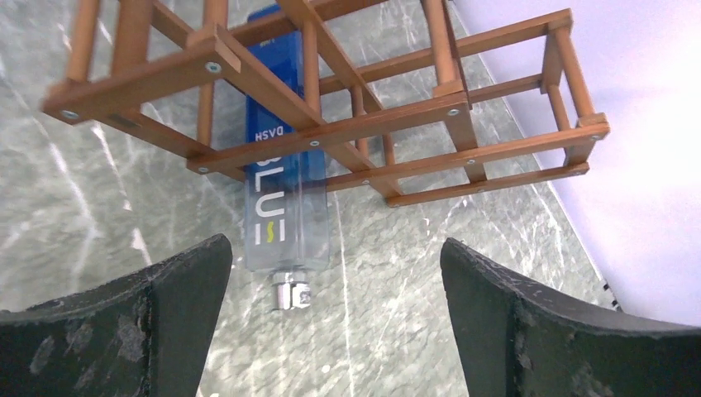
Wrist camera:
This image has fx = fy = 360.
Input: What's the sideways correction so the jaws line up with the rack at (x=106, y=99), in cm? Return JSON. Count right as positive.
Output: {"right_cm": -13.5}
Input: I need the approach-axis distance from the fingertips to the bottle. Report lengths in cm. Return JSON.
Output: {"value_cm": 9.4}
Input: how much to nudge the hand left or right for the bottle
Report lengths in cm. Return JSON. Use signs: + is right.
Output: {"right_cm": -4.9}
